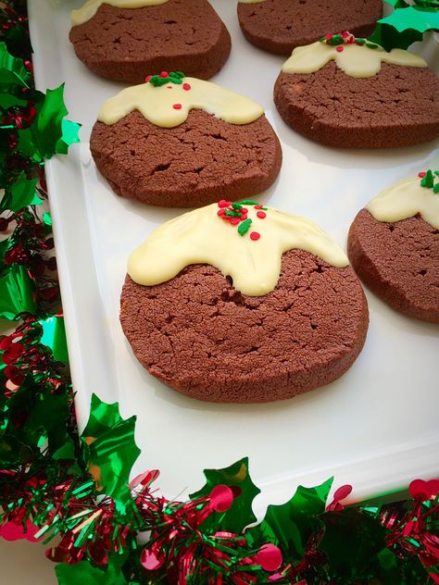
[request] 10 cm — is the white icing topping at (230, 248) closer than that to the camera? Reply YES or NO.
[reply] NO
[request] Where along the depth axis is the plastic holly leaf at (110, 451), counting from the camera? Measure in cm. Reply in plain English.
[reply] The range from the camera to the plastic holly leaf at (110, 451) is 21.8 cm.
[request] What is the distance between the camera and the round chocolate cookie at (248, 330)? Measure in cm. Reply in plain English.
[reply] The depth at the round chocolate cookie at (248, 330) is 26.2 cm.
